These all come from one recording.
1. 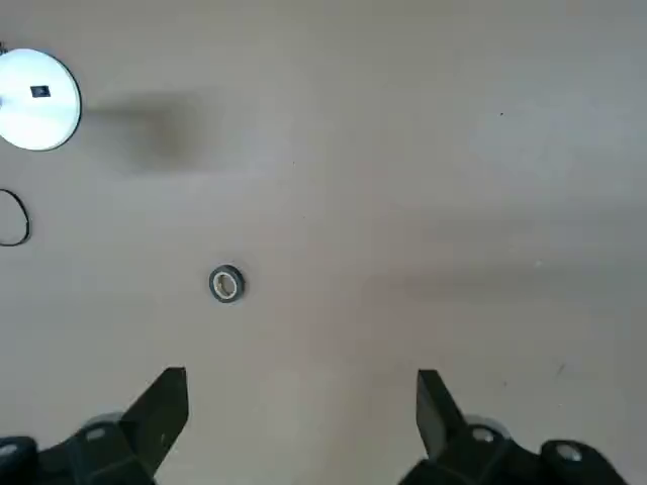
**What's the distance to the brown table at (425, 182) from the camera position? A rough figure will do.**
563 millimeters.

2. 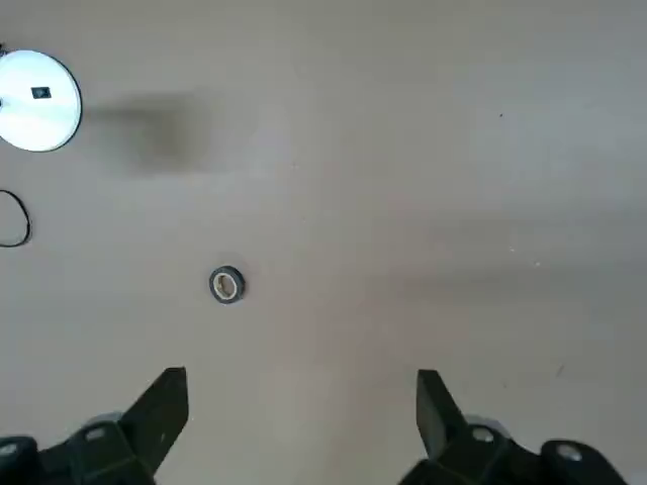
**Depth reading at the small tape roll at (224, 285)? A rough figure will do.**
586 millimeters.

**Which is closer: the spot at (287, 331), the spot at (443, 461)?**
The spot at (443, 461).

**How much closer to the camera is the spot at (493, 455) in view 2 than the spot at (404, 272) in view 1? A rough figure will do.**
497 millimeters.

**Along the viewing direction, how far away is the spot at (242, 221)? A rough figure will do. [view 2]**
585 millimeters.

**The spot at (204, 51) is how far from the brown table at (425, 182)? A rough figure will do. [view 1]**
363 millimeters.

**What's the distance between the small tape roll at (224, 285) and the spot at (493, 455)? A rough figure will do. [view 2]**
532 millimeters.

